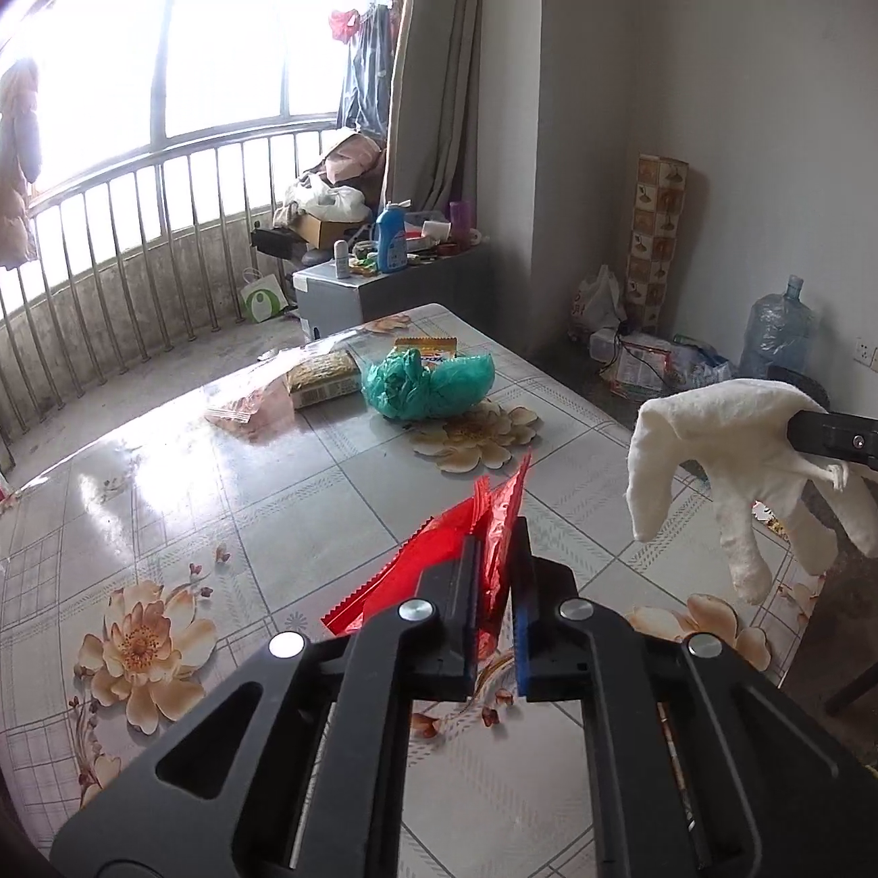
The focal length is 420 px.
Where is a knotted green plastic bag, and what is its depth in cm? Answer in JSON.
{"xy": [428, 385], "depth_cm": 34.4}
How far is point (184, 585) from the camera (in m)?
0.209
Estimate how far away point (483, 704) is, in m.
0.175
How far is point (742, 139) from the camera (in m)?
1.078
